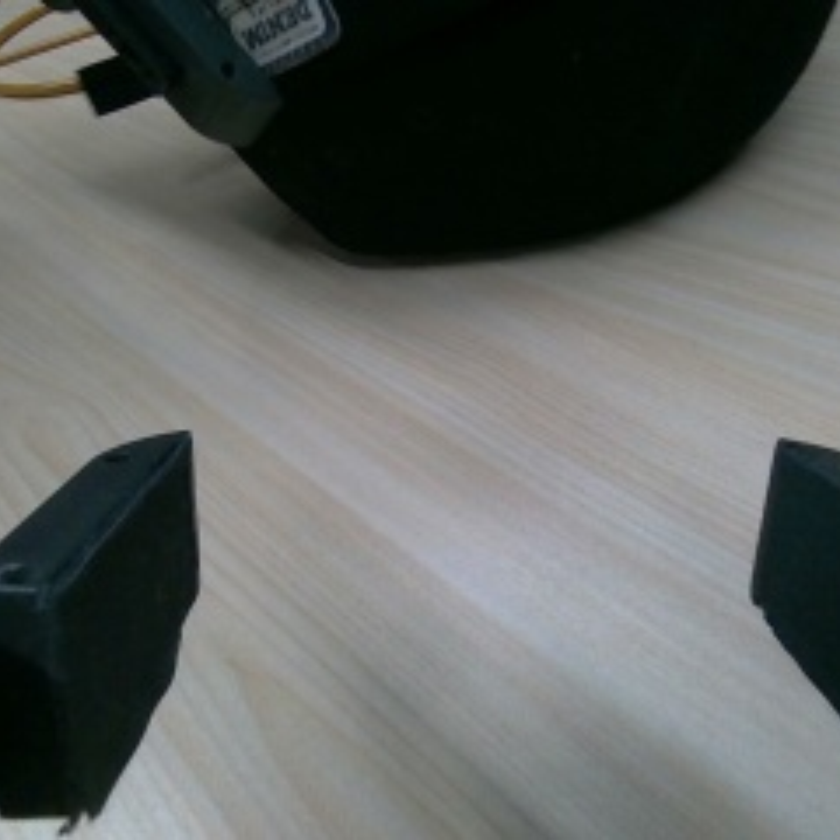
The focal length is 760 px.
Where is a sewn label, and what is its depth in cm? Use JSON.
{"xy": [292, 36], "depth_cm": 15.8}
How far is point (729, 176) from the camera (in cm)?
22.1
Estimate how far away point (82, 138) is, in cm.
33.0
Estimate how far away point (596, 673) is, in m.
0.135
